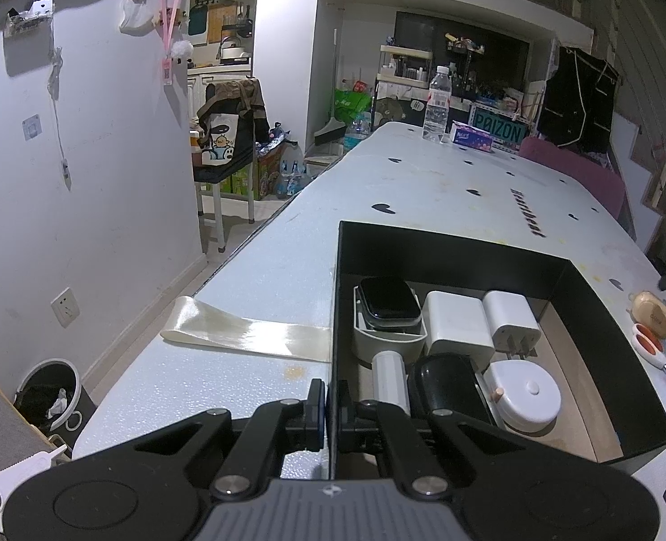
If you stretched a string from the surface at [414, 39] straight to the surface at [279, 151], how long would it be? about 120.1 centimetres
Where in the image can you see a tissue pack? [471, 137]
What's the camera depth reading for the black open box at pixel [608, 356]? about 16.6 centimetres
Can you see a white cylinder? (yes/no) yes
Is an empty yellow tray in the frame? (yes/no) no
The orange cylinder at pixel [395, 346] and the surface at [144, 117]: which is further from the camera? I don't see an orange cylinder.
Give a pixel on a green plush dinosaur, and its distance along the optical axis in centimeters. I can't see the green plush dinosaur here.
